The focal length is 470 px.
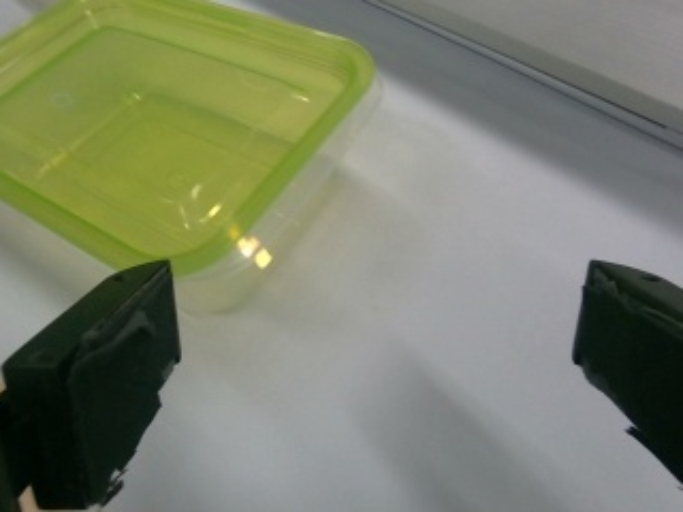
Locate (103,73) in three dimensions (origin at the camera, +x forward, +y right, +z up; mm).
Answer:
(241, -125, 96)

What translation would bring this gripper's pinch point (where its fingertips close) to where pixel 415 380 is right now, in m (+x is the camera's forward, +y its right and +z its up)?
(0.037, 0.016, -0.034)

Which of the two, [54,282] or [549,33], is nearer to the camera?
[54,282]

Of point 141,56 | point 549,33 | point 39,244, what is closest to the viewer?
point 39,244

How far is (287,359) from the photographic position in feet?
0.513

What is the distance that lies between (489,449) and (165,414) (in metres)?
0.102

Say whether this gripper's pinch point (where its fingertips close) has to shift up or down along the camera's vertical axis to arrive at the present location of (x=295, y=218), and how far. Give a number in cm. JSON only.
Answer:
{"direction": "up", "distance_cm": 2.2}

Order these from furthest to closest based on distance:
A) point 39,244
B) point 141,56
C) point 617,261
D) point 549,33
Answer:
1. point 141,56
2. point 549,33
3. point 39,244
4. point 617,261

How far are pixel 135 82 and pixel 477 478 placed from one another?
0.235 metres

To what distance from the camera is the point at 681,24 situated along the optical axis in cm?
21.1

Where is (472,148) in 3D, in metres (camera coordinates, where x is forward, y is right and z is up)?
(0.201, 0.057, 0.047)

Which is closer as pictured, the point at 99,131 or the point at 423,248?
the point at 423,248

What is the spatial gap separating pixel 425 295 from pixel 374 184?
0.180ft

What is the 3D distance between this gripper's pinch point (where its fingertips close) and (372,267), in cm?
6.1

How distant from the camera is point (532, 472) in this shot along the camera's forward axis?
0.434 ft

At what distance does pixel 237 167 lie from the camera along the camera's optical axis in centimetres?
20.5

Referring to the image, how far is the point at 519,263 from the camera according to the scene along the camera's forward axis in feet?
0.554

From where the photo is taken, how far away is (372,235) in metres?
0.181

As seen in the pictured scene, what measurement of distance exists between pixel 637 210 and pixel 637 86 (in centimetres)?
5.4

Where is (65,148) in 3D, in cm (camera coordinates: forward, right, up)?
(21.5, -13.0, 5.1)

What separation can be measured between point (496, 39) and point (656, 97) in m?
0.074

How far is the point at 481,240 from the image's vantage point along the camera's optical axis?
0.175 metres

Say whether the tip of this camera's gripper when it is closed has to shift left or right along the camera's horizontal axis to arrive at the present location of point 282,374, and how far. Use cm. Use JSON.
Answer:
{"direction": "left", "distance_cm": 2.7}

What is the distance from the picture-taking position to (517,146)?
0.199 meters

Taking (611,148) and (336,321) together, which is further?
(611,148)

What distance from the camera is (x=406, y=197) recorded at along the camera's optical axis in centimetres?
18.9

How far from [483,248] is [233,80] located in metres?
0.149
